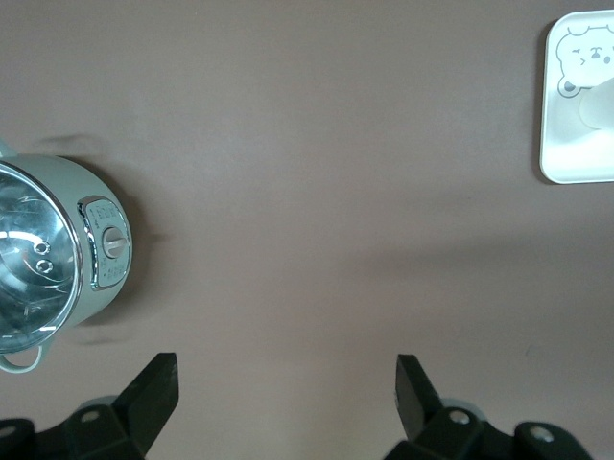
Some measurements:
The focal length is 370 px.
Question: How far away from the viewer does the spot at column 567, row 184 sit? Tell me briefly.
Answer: 0.526 meters.

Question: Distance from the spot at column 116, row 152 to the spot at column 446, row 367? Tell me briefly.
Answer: ~0.599 meters

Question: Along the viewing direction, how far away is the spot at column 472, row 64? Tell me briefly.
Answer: I'd estimate 0.505 meters.

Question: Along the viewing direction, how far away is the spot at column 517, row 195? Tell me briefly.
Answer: 0.532 meters or so.

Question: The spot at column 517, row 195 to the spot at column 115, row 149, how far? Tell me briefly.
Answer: 0.589 meters

